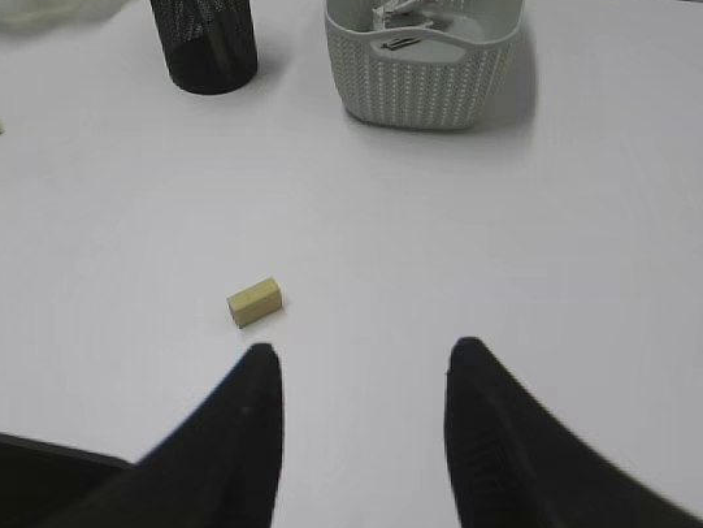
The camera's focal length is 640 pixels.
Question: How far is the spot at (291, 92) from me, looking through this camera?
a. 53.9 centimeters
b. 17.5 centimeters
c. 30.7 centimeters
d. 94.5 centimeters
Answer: a

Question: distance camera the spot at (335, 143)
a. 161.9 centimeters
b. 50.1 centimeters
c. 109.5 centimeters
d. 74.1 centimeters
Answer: b

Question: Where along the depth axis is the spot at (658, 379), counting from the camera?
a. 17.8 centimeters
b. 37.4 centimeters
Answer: b

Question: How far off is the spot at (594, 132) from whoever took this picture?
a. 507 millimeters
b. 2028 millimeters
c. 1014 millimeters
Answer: a

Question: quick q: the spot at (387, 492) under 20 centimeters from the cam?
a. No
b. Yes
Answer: a

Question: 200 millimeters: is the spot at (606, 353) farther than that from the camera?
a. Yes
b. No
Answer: a

